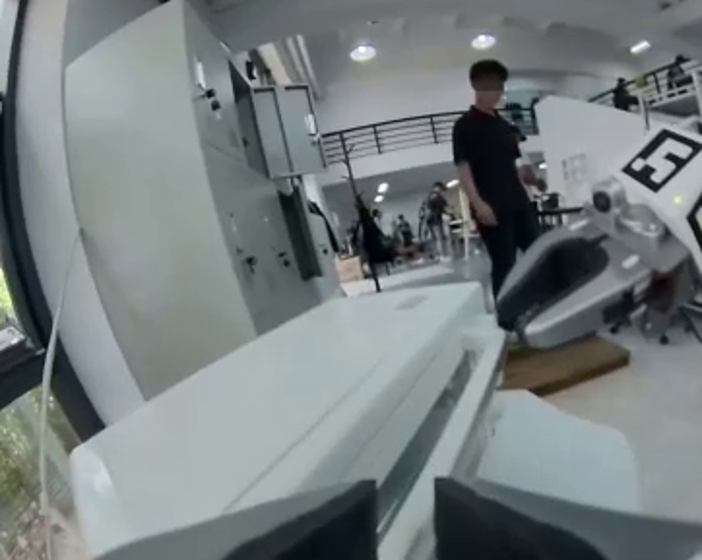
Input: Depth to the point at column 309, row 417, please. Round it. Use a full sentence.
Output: The depth of the point at column 309, row 417 is 15 centimetres.
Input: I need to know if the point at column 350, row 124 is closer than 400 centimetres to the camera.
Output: No
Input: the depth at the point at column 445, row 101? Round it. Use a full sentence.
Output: The z-distance from the camera to the point at column 445, row 101 is 602 centimetres.
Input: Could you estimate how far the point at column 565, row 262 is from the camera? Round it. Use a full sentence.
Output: From where the picture was taken, the point at column 565, row 262 is about 20 centimetres away.
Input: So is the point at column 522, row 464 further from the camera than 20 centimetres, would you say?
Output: Yes
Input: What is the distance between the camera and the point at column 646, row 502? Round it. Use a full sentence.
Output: Measured from the camera, the point at column 646, row 502 is 51 centimetres away.
